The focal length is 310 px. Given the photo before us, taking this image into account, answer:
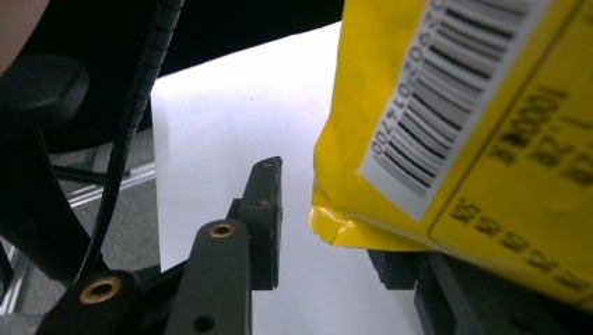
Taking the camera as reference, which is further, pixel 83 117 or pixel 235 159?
pixel 83 117

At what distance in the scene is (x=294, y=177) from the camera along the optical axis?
23.0 cm

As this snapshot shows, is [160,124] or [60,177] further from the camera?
[60,177]

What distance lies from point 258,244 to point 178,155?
212mm

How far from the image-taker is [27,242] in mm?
291

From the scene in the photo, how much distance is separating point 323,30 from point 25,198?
353 millimetres

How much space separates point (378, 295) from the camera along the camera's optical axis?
166 millimetres

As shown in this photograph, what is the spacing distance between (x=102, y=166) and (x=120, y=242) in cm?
37.7

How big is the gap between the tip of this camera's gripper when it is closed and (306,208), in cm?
10.0

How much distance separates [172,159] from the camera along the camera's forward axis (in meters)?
0.266

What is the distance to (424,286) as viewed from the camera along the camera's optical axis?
0.072 m

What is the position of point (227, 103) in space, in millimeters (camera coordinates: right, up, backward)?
(-69, 64, -306)

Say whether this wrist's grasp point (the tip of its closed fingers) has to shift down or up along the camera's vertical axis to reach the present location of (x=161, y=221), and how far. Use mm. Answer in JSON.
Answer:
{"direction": "down", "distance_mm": 33}

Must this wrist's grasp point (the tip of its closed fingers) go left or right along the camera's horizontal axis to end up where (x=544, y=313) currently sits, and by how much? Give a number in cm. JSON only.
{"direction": "right", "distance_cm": 3.4}

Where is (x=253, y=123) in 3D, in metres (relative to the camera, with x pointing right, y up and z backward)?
(-0.039, 0.040, -0.279)

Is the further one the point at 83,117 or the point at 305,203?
the point at 83,117

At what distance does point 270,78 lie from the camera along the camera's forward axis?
322mm

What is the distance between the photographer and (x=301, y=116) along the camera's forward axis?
0.901ft

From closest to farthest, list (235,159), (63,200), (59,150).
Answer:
(235,159) < (63,200) < (59,150)

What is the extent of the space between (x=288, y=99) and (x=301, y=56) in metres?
0.076

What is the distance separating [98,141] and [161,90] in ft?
3.501

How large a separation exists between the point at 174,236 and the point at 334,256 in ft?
0.372

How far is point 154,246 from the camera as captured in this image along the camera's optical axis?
3.349 feet

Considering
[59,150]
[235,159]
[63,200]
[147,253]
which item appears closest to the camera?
[235,159]

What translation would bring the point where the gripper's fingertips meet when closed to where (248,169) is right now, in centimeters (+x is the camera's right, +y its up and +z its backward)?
(-4.7, 0.5, -13.1)

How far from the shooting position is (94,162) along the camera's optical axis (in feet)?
4.188

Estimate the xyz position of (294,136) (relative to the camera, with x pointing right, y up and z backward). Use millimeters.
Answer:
(-1, 27, -260)
